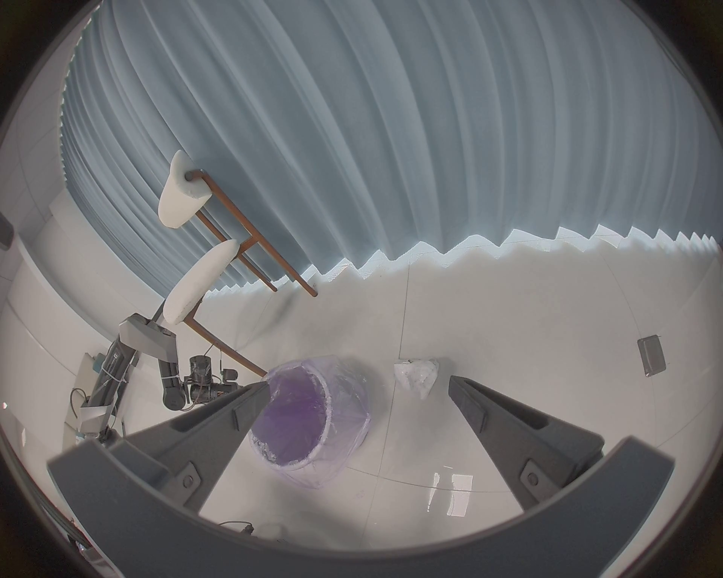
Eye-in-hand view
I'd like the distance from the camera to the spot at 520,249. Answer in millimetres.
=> 581 millimetres from the camera.
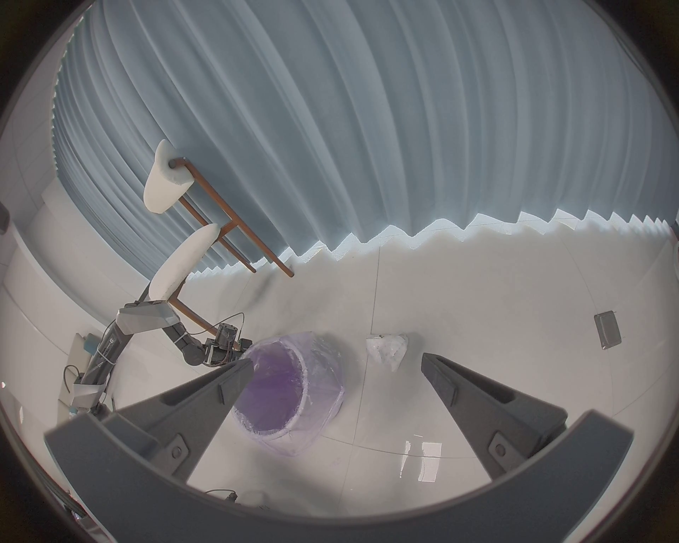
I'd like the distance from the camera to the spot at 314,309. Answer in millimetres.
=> 726 millimetres from the camera.
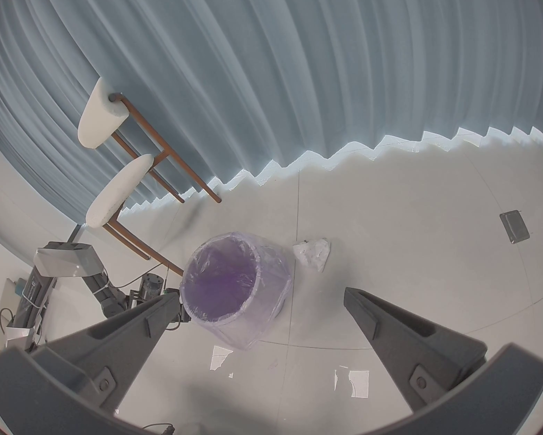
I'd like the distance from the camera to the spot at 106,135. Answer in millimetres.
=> 582 millimetres from the camera.
